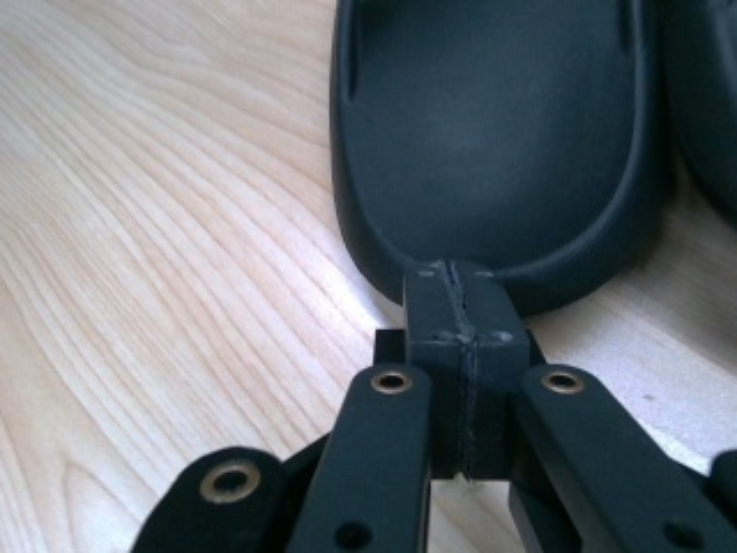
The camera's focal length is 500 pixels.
1. Figure out the depth difference between the surface at <130, 125> and the closer surface at <447, 111>
[cm] Answer in a sentence.
From the viewpoint, the surface at <130, 125> is farther than the surface at <447, 111> by approximately 9.6 cm.
2. Figure out the depth difference between the surface at <429, 107> and the closer surface at <489, 395>
[cm] Answer in a sentence.
From the viewpoint, the surface at <429, 107> is farther than the surface at <489, 395> by approximately 5.3 cm.
3. Figure out the depth difference between the surface at <190, 252> and the closer surface at <480, 448>
[cm] Answer in a sentence.
From the viewpoint, the surface at <190, 252> is farther than the surface at <480, 448> by approximately 9.8 cm.
4. I want to know how far the surface at <445, 217> is from the camera. [cm] Answer in a sentence.
The distance between the lens and the surface at <445, 217> is 10.9 cm.
5. Please determine how far apart the surface at <429, 107> and the surface at <447, 111> are. [cm] Answer in a sentence.
The real-world distance between the surface at <429, 107> and the surface at <447, 111> is approximately 0.6 cm.
